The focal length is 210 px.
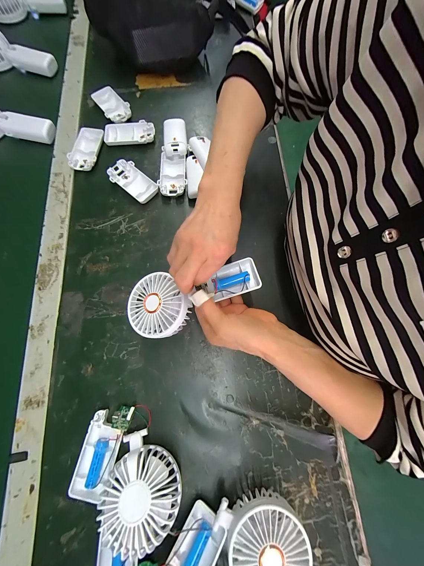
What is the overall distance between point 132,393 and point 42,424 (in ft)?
0.40

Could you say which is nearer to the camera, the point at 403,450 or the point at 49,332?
the point at 403,450

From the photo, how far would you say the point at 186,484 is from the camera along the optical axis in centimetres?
26.3

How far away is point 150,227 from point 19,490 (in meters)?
0.39

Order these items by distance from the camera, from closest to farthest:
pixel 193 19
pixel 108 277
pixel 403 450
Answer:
pixel 403 450
pixel 108 277
pixel 193 19

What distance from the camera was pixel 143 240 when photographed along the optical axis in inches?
13.90

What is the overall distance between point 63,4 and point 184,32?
0.45 meters

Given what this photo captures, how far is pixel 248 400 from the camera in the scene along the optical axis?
29.3 cm

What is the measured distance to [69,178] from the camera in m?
0.38

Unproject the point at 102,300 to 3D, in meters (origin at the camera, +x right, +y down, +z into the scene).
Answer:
(-0.174, 0.027, 0.326)

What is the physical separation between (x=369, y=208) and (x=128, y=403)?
1.192 ft

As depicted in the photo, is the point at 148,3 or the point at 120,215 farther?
the point at 148,3

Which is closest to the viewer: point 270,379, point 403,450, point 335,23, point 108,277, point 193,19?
point 335,23

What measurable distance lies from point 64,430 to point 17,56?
780 millimetres

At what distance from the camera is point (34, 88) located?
0.52 m

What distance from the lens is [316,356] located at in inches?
9.48

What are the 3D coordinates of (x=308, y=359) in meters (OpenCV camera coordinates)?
(0.107, 0.085, 0.233)

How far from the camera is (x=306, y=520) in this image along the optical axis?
264mm

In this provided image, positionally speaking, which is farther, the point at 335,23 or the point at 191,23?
the point at 191,23

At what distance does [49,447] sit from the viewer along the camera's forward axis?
27.4 centimetres

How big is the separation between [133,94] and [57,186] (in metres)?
0.27

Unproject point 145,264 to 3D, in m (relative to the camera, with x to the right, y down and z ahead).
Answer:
(-0.111, -0.030, 0.343)

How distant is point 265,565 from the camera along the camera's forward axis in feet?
0.72
